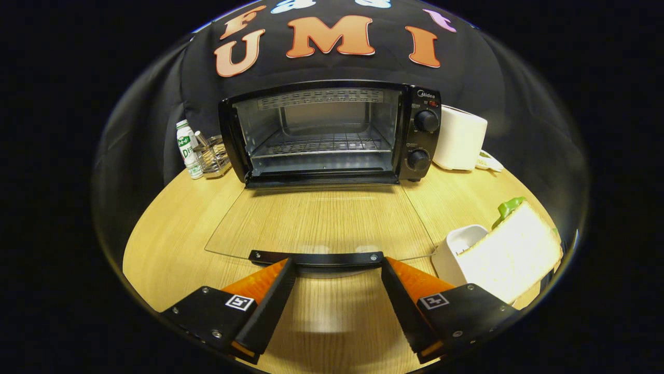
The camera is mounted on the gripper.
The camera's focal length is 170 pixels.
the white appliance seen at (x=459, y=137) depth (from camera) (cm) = 27
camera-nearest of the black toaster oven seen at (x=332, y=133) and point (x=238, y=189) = point (x=238, y=189)
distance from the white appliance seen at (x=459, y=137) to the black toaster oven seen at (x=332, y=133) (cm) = 31
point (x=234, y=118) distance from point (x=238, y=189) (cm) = 17
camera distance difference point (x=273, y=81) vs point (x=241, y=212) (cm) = 26
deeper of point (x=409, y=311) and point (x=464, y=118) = point (x=464, y=118)
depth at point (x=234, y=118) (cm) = 20
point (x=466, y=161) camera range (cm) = 31
